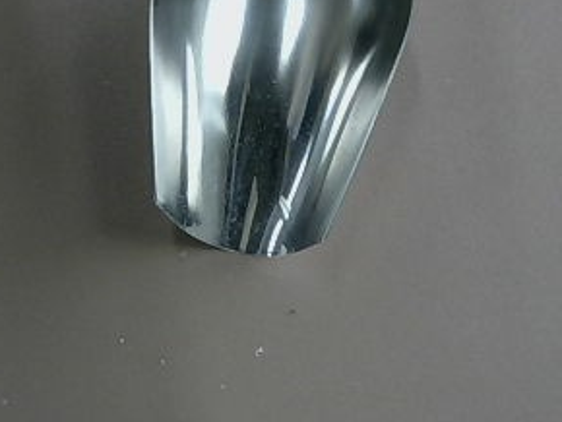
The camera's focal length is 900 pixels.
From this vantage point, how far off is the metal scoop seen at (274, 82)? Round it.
0.34 metres.
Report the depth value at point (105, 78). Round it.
0.37 metres.
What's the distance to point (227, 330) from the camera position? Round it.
0.36 metres.
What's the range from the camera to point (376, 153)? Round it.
0.37 metres.
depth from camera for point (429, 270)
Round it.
0.36 metres.
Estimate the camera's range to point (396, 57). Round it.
0.33 metres.
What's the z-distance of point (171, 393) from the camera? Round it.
0.36 metres.
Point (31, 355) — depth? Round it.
0.37 metres.
